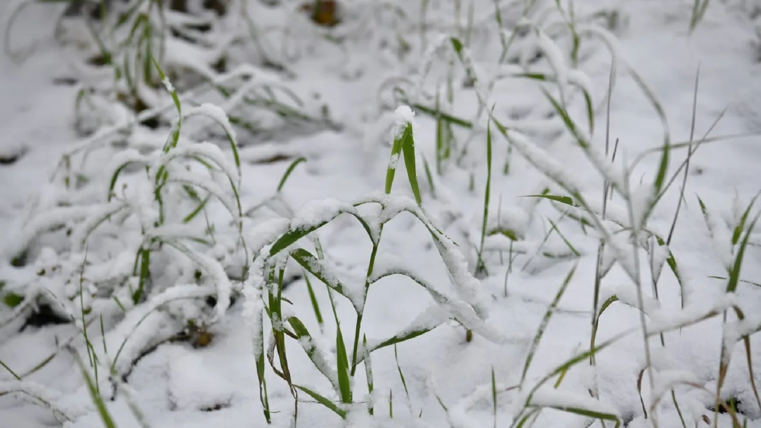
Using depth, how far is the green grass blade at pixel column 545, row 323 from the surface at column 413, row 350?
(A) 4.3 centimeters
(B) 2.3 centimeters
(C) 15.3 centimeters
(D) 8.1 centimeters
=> (C)
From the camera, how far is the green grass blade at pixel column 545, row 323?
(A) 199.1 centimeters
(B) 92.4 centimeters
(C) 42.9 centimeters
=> (C)
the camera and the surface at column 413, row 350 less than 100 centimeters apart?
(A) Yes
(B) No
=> (A)
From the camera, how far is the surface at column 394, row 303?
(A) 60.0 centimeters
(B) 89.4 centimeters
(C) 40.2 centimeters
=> (A)
